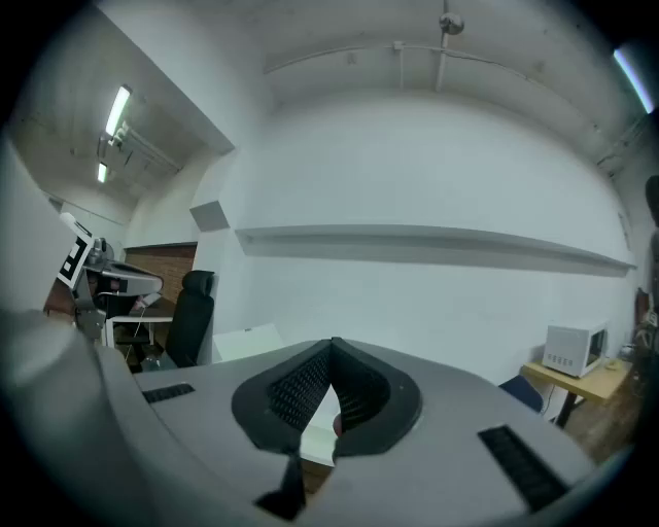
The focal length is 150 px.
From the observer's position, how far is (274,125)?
3.738 ft

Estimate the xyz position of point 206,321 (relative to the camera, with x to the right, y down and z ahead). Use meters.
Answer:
(-0.654, 0.306, 0.666)

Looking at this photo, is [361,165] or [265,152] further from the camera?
[265,152]

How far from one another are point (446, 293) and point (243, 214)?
134.8cm

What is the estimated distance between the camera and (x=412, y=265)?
2.629ft

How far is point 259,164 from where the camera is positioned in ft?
3.422

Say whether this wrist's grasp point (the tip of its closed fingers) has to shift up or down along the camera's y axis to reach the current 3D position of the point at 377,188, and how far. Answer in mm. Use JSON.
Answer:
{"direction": "up", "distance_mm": 449}

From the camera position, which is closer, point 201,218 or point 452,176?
point 452,176

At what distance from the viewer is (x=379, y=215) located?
0.732 metres

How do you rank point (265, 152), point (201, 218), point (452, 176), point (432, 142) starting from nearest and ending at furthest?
1. point (452, 176)
2. point (432, 142)
3. point (201, 218)
4. point (265, 152)

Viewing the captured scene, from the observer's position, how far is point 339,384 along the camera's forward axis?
90mm

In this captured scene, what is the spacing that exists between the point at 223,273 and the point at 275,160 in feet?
2.927

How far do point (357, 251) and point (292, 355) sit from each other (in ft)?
2.744

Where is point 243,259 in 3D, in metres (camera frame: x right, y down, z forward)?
(-0.643, -0.028, 1.064)

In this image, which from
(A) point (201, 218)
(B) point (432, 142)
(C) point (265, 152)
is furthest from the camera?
(C) point (265, 152)

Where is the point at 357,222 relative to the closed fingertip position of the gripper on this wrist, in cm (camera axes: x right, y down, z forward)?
(14.2, -25.6, 64.6)

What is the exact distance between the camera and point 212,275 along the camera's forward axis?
89.3 cm

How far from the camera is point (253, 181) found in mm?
1013

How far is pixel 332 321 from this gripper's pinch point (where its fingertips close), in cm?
78.6

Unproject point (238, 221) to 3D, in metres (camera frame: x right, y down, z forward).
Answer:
(-0.637, -0.290, 0.968)

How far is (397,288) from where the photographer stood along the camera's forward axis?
79.6cm

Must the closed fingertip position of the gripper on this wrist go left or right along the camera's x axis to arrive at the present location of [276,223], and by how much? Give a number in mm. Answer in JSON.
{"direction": "left", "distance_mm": 312}

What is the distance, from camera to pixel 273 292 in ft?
3.179

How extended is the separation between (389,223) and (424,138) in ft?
2.256

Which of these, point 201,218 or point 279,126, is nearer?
point 201,218

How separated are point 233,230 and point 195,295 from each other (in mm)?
496

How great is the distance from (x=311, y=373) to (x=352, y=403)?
0.033 m
